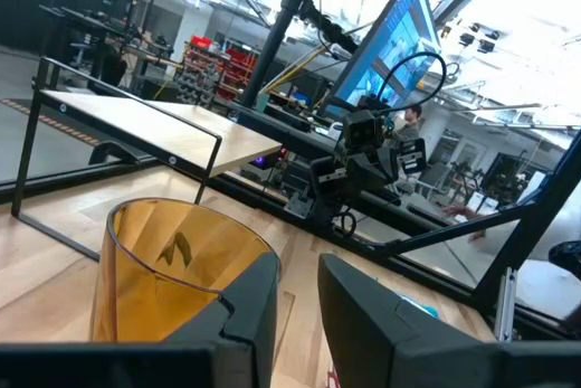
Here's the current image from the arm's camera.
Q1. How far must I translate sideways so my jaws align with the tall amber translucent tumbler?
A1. 2.3 inches left.

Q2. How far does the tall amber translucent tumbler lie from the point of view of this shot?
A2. About 8.1 inches.

